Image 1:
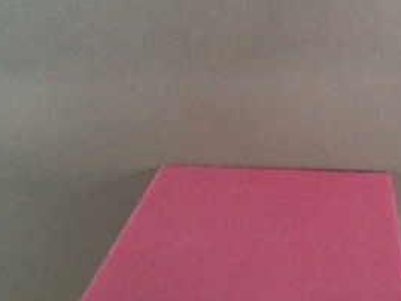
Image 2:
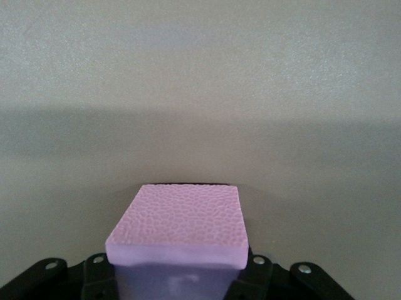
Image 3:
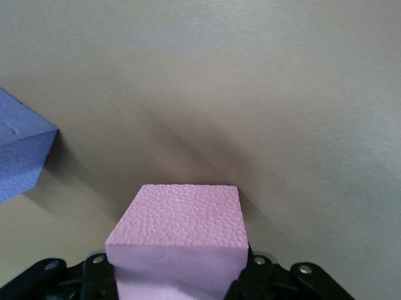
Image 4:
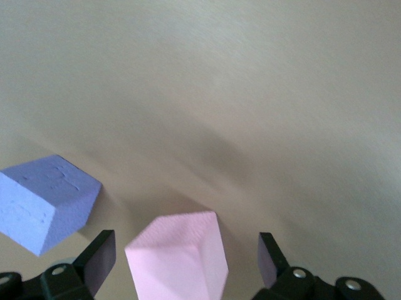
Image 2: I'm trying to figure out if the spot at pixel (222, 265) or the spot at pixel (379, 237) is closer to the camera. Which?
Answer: The spot at pixel (222, 265).
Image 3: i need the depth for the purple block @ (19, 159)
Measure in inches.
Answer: 5.8 inches.
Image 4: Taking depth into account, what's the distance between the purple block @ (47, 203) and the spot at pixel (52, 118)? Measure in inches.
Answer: 3.8 inches.
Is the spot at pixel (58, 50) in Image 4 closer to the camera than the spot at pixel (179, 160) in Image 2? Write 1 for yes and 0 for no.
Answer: 0
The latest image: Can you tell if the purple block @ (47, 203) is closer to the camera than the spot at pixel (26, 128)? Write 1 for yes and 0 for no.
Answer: 1
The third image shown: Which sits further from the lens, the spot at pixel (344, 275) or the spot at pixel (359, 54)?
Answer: The spot at pixel (344, 275).
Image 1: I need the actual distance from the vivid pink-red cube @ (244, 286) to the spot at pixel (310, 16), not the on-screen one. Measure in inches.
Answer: 2.5 inches.
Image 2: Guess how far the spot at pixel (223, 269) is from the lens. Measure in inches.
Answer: 4.0 inches.
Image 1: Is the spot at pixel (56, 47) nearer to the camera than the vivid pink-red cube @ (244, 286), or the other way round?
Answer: The vivid pink-red cube @ (244, 286).
